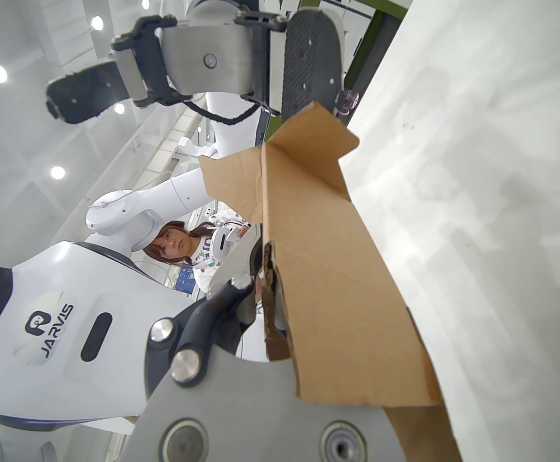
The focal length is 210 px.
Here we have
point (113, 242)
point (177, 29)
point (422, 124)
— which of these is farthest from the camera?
point (113, 242)

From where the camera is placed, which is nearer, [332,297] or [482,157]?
[332,297]

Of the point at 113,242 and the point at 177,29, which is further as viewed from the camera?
the point at 113,242

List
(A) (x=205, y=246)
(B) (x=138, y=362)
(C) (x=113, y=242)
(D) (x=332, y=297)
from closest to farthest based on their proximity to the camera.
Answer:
(D) (x=332, y=297) < (B) (x=138, y=362) < (C) (x=113, y=242) < (A) (x=205, y=246)

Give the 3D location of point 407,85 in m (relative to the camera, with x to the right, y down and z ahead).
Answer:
(0.209, -0.208, 0.300)

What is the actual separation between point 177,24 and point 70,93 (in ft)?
0.247

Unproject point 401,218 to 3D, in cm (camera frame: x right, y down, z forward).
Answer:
(17.8, -0.4, 27.9)

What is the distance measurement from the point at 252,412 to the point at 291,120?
12.0cm

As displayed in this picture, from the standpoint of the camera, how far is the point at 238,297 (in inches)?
3.06

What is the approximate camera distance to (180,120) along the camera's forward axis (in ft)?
19.865

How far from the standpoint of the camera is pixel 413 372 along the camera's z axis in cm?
6.3

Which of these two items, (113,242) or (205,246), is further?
(205,246)

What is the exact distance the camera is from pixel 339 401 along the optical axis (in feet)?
0.161

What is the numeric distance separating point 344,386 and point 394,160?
0.339m

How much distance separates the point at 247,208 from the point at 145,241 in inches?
18.42

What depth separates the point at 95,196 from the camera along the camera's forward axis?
4244mm

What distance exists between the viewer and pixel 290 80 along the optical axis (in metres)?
0.107

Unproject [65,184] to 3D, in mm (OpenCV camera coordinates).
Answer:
(-3964, -690, 3777)

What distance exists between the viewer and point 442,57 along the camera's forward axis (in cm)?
23.9

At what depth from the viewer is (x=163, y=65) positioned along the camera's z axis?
0.408 ft

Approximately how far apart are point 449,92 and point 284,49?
0.248m

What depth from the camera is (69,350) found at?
0.265 metres

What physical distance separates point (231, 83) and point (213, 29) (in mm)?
30
